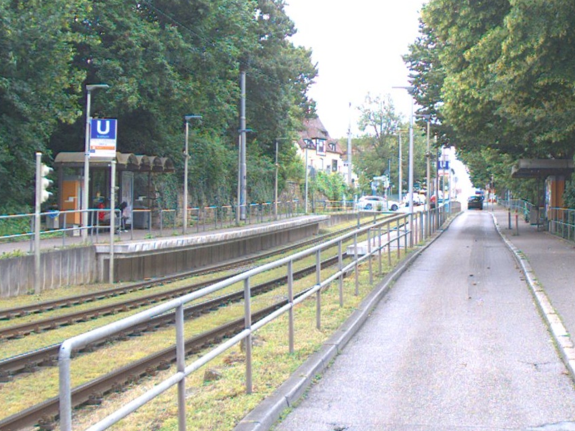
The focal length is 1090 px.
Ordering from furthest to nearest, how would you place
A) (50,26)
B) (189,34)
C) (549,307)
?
(189,34)
(50,26)
(549,307)

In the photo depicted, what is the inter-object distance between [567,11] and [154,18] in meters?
28.0

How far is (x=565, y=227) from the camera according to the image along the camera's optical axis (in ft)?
134

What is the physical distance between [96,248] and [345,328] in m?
21.0

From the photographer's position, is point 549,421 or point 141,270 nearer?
point 549,421

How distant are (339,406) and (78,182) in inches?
1162

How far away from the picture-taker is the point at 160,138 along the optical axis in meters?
47.6

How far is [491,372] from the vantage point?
33.5ft

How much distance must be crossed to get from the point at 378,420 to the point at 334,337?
4.13 meters

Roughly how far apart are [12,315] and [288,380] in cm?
1260

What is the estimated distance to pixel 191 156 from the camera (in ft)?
164

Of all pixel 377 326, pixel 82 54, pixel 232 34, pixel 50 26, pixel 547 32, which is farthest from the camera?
pixel 232 34

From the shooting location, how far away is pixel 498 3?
838 inches

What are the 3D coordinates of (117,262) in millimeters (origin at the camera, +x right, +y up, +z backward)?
(-4618, -1228, -29918)

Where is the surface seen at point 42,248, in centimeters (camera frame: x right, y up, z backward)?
(-695, -89, -3132)

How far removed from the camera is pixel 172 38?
41.4 meters

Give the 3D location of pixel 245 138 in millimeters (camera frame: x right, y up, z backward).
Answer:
(-2252, 3939, -58402)

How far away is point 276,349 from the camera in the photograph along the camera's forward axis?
11.1 metres

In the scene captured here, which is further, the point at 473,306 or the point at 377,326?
the point at 473,306

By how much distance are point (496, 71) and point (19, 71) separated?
1804cm

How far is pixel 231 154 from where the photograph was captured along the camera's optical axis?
196 feet

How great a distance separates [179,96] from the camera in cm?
4242

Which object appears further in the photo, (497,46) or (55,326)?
(497,46)
